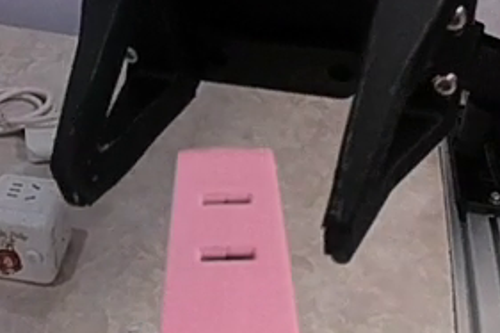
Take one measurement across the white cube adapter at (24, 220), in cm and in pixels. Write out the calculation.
Actual size ≈ 7.8 cm
Edge pixels: (12, 281), (33, 177)
Size in pixels = √((33 − 12)² + (281 − 177)²) = 106 px
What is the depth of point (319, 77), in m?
0.180
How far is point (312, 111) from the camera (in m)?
0.686
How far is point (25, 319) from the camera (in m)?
0.401
